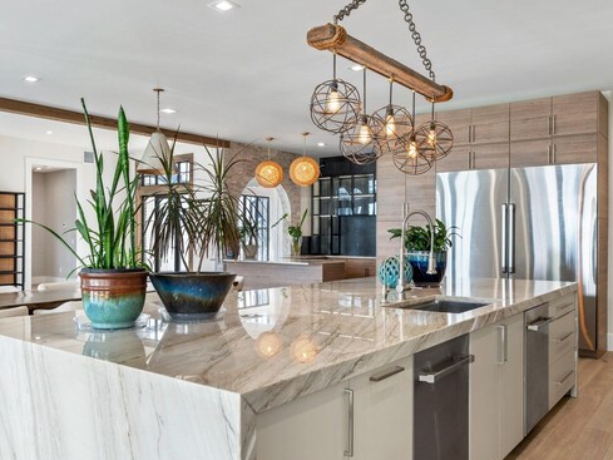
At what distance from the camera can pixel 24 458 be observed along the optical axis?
1.56 meters

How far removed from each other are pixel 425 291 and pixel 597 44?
100 inches

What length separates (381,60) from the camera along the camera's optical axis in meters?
2.60

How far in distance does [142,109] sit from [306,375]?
5.68 metres

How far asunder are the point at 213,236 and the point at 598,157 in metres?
4.64

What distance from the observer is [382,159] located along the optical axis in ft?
22.8

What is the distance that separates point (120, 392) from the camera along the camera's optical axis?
4.25 feet

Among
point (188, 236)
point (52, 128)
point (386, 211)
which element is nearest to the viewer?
point (188, 236)

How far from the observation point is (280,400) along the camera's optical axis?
1.18 meters

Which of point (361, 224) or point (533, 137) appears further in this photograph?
point (361, 224)

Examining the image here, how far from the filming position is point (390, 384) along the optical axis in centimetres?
167

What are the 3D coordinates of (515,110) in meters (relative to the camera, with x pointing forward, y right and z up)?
(5.76, 2.19, 1.24)

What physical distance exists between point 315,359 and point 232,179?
763 cm

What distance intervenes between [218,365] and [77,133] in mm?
8393

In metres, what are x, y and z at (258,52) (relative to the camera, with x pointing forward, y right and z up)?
(4.36, -0.39, 1.44)

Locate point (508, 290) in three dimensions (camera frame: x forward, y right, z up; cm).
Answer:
(339, 125, -38)

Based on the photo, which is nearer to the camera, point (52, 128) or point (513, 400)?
point (513, 400)

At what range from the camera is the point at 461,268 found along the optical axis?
238 inches

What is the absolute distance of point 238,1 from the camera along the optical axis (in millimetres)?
3397

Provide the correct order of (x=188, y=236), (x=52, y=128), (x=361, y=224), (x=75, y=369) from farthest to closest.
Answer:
(x=361, y=224), (x=52, y=128), (x=188, y=236), (x=75, y=369)

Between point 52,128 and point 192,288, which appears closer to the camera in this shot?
point 192,288

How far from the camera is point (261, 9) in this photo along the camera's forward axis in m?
3.52

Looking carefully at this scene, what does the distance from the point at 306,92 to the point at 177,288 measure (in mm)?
4011
